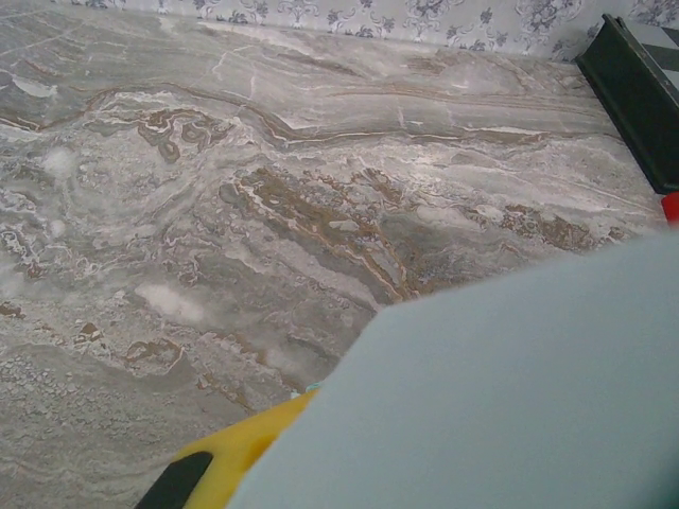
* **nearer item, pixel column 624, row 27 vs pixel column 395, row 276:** Pixel column 395, row 276.
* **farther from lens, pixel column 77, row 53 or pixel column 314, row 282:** Pixel column 77, row 53.
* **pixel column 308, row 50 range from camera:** 32.9 centimetres.
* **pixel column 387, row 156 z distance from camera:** 27.1 centimetres.
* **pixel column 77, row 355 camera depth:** 16.8 centimetres.
